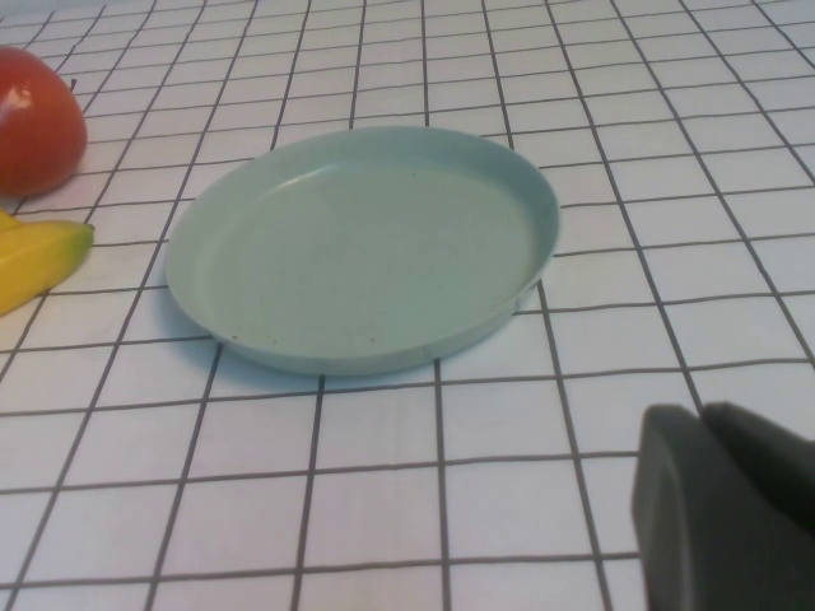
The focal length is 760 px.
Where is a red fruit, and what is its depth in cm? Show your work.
Pixel: (43, 134)
Opposite edges: (43, 63), (43, 192)
Apparent size = 192 − 63 = 129 px
Actual size ≈ 7.3 cm
Depth = focal length × actual size / apparent size = 760 × 7.3 / 129 = 43.0 cm
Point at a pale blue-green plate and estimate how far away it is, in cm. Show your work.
Pixel: (361, 251)
Opposite edges: (168, 250), (552, 250)
Apparent size = 552 − 168 = 384 px
Actual size ≈ 17.9 cm
Depth = focal length × actual size / apparent size = 760 × 17.9 / 384 = 35.4 cm
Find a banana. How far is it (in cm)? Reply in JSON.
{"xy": [43, 251], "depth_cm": 37.0}
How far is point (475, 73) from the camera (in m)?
0.54
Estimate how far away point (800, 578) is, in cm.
7.4
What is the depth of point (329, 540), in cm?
26.0
